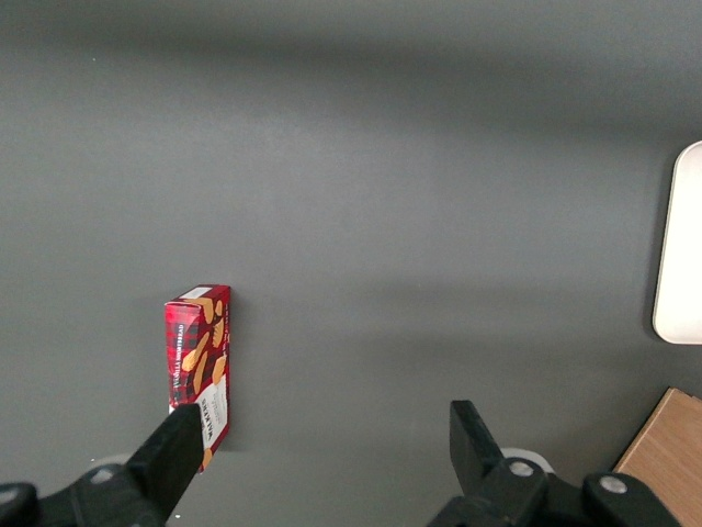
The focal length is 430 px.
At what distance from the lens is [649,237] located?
1.757 feet

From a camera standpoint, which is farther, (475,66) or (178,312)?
(475,66)

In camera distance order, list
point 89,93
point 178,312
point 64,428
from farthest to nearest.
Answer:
point 64,428, point 89,93, point 178,312

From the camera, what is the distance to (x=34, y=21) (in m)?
0.486

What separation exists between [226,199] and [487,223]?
0.322 metres

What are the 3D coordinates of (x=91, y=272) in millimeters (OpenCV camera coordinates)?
(-327, 4, 527)

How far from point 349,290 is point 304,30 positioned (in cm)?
31.2

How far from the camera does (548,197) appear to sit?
523 mm

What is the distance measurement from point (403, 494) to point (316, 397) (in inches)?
7.25

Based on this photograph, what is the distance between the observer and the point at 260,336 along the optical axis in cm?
54.5

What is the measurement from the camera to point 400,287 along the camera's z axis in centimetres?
53.7

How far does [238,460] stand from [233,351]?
0.149 meters

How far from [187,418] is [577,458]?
2.017 ft

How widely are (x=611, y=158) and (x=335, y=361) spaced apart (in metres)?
0.427

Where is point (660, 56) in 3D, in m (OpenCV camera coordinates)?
(0.364, -0.252, 0.503)

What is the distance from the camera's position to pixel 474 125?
0.509 meters

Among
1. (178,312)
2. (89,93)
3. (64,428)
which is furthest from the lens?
(64,428)

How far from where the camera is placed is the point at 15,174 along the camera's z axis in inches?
20.09

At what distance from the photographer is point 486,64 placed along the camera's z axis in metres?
0.498

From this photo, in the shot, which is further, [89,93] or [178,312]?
[89,93]

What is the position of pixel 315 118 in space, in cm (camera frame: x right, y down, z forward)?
(-4.6, -18.0, 50.5)

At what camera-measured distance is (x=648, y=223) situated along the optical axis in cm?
53.3

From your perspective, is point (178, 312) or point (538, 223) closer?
point (178, 312)
